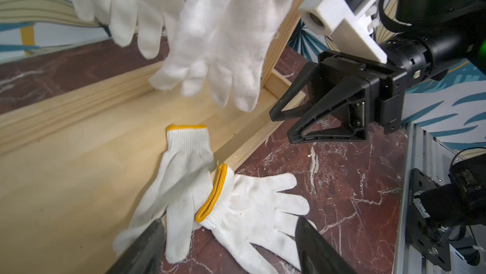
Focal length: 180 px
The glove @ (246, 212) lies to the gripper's right.
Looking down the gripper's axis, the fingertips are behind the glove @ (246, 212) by 5.0 in.
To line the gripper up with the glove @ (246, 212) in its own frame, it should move 1.0 in to the right and 6.0 in down.
